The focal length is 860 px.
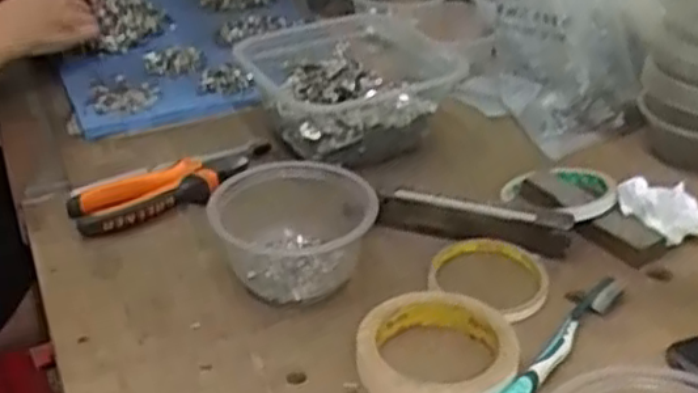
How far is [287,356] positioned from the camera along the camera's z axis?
0.549 m

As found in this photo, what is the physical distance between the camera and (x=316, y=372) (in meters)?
0.539

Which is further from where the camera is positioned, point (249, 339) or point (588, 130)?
point (588, 130)

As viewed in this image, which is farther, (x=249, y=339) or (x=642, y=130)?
(x=642, y=130)

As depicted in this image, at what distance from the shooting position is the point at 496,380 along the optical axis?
0.508m

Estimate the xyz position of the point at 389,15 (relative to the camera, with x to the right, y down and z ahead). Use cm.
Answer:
(4.5, -20.5, 98.3)

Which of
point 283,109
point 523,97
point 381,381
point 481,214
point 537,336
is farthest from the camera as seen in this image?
point 523,97

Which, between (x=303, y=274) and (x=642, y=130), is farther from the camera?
(x=642, y=130)

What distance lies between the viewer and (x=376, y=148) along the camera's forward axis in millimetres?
746

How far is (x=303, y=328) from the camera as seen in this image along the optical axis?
57.1 centimetres

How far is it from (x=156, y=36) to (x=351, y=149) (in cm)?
39.4

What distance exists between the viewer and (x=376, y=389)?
1.695 ft

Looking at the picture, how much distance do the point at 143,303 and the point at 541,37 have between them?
0.443m

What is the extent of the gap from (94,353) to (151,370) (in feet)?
0.138

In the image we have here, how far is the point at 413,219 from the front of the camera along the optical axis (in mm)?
644

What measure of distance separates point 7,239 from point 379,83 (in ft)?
1.699

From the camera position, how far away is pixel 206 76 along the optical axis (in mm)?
868

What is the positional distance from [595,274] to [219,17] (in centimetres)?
63.1

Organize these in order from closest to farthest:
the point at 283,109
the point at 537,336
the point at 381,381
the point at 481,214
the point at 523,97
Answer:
1. the point at 381,381
2. the point at 537,336
3. the point at 481,214
4. the point at 283,109
5. the point at 523,97

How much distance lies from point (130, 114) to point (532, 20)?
1.270ft

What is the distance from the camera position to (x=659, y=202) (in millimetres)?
649

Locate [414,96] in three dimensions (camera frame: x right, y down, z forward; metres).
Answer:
(0.055, -0.084, 0.734)

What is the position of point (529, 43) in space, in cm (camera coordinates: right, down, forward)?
(16.7, -14.1, 81.4)
